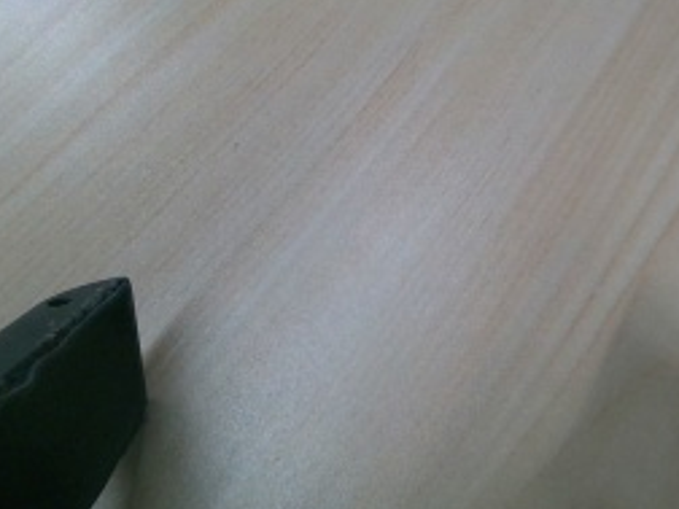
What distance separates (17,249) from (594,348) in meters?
0.109

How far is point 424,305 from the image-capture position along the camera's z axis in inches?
4.18

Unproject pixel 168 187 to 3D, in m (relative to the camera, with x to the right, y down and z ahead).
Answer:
(-0.034, -0.014, 0.120)

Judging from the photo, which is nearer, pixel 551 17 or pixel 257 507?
pixel 257 507

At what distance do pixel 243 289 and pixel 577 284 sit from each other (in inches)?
2.44

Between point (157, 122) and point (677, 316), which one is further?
point (157, 122)

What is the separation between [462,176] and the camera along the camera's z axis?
0.118m

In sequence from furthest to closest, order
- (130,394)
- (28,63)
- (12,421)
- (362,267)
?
(28,63) → (362,267) → (130,394) → (12,421)

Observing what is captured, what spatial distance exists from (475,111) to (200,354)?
0.248ft

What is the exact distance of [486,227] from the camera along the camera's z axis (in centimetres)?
11.3

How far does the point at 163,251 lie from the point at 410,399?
5.4 centimetres

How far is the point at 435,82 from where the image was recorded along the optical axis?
0.425 feet

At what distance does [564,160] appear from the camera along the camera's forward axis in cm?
11.9

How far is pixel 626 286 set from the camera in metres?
0.106

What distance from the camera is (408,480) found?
0.093 meters

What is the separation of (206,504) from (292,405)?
2.0 cm

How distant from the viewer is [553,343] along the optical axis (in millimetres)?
102

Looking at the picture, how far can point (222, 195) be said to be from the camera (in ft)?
0.388

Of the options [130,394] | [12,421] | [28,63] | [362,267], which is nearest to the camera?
[12,421]

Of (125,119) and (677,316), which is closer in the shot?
(677,316)

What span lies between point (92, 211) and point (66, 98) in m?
0.031

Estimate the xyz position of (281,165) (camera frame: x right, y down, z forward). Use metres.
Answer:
(-0.012, -0.018, 0.121)

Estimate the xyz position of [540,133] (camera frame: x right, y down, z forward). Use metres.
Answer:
(0.043, -0.026, 0.122)
